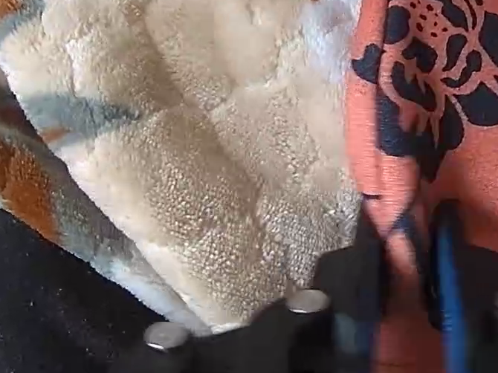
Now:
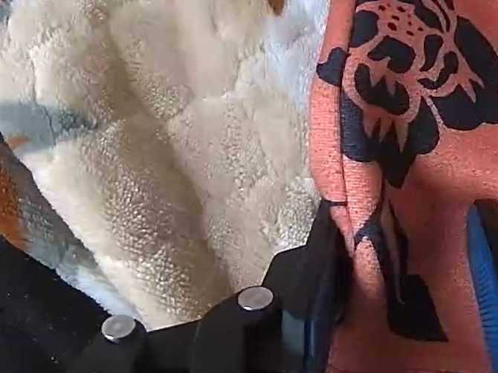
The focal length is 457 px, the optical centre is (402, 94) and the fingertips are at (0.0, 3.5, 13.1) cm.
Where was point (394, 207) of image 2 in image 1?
[426, 200]
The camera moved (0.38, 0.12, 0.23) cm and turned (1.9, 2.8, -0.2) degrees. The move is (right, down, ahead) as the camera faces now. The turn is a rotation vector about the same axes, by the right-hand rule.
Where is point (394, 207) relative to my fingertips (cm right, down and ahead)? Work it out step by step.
Same point in image 1: (426, 200)
Lens distortion: too large to triangulate
Depth by eye ~ 11.2 cm
Right of the camera = (x - centre x) * depth / focal length = (394 - 402) * 11.2 / 457 = -0.2 cm
Down from the camera = (y - centre y) * depth / focal length = (207 - 94) * 11.2 / 457 = 2.8 cm
Offset = (right, down, depth) - fingertips = (-0.2, 2.8, 11.2) - (0.0, 3.5, 13.1) = (-0.2, -0.7, -1.9) cm
Would closing now pinch that exact spot? maybe
